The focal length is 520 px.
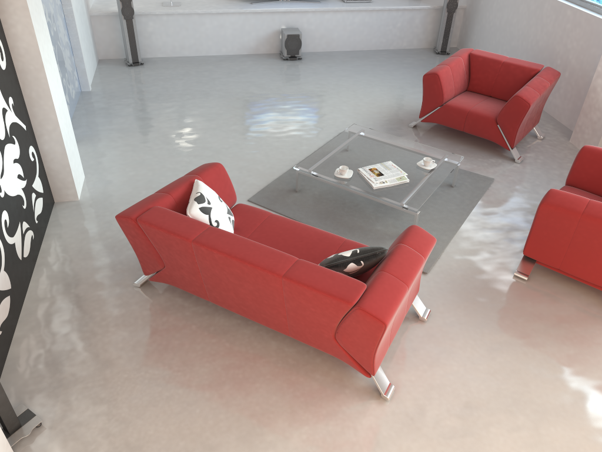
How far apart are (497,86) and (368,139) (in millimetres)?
1790

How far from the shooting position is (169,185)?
3.52 metres

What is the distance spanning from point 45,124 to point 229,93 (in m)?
2.85

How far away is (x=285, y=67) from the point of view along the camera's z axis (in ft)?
24.3

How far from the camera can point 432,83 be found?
551cm

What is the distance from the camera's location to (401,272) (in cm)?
286

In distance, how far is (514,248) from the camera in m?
4.19

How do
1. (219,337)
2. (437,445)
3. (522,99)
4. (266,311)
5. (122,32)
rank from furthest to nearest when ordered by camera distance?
(122,32) > (522,99) > (219,337) > (266,311) > (437,445)

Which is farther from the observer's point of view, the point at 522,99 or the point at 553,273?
the point at 522,99

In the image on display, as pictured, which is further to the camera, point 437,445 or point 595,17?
point 595,17

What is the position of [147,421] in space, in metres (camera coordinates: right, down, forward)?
(-0.84, 1.07, 2.85)

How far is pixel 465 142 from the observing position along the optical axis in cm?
569

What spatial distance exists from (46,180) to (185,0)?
445 cm

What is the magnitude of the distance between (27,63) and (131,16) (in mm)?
3444

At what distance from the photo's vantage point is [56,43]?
5476mm

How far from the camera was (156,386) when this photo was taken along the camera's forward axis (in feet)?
9.94

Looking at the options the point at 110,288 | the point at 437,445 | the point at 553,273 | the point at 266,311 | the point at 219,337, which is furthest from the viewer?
the point at 553,273

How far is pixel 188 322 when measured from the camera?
3437 millimetres

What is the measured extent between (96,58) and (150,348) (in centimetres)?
539

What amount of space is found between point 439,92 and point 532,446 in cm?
376

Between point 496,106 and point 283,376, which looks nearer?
point 283,376

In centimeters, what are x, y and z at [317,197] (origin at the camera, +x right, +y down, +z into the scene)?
(15, -26, 469)

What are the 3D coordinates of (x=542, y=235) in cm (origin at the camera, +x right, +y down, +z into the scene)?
(174, 7, 375)
